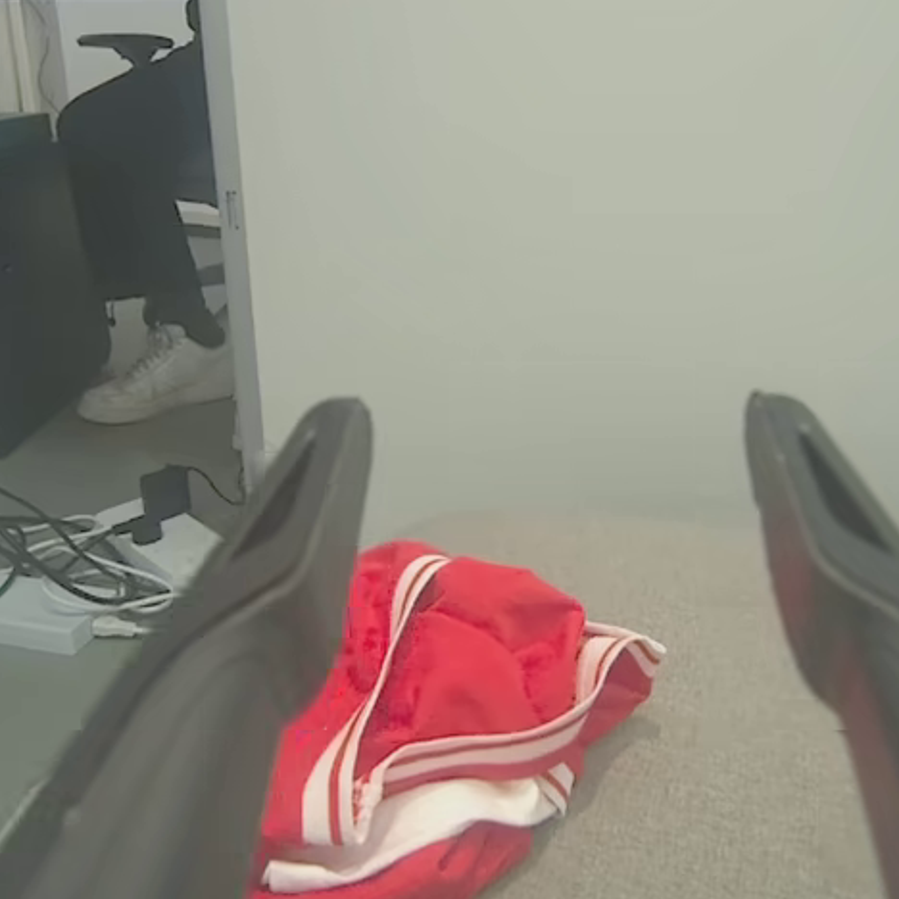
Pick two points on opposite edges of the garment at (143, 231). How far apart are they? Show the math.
Physical size ≈ 47.8 cm
Endpoints: (127, 71), (153, 323)
Size in the image = √((153 - 127)² + (323 - 71)²) = 253 px
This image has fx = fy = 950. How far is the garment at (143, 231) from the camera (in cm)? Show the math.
Distance from the camera = focal length · physical size / size in the image = 950 · 47.8 / 253 = 179.5 cm
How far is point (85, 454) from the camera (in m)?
1.594
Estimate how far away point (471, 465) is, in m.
0.915
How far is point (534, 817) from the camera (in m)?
0.328
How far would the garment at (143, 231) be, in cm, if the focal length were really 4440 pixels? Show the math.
Distance from the camera = focal length · physical size / size in the image = 4440 · 47.8 / 253 = 838.9 cm
